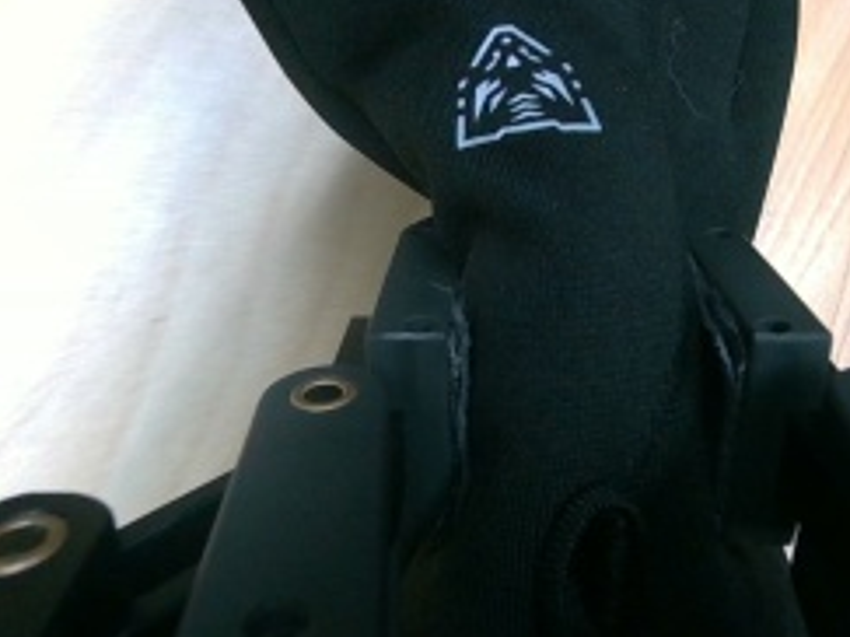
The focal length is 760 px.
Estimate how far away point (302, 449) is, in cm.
6.7
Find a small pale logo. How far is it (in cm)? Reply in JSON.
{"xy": [522, 96], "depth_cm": 9.4}
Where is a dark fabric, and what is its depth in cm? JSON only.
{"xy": [526, 22], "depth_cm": 9.7}
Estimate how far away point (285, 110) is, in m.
0.176
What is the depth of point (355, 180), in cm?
17.5
